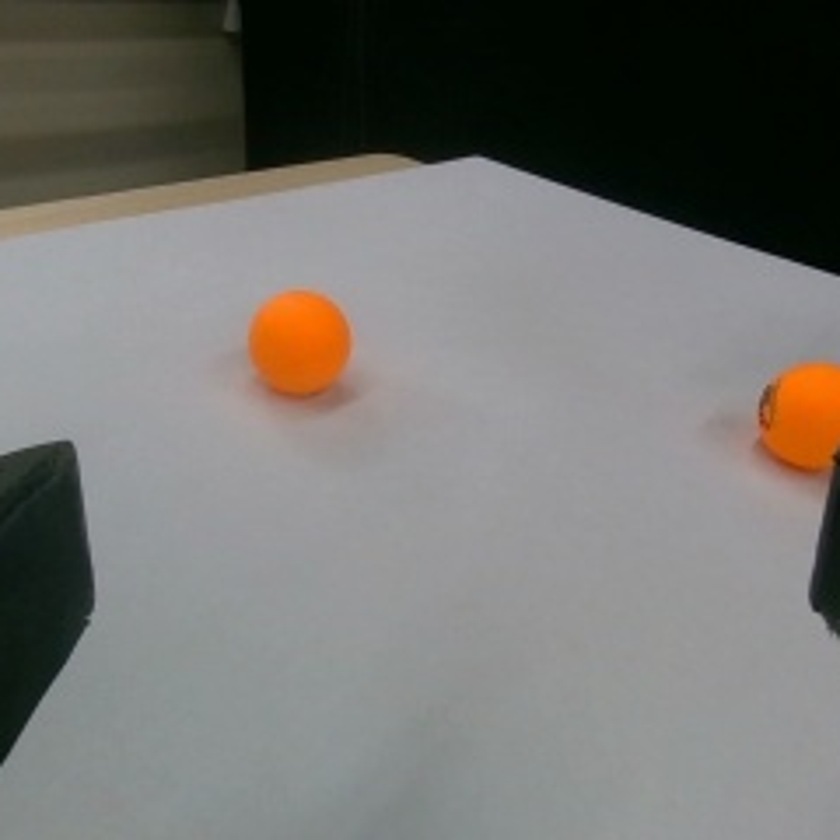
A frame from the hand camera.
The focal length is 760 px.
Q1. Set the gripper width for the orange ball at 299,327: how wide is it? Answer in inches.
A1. Roughly 1.5 in.

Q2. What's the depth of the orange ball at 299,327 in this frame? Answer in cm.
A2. Roughly 27.8 cm.

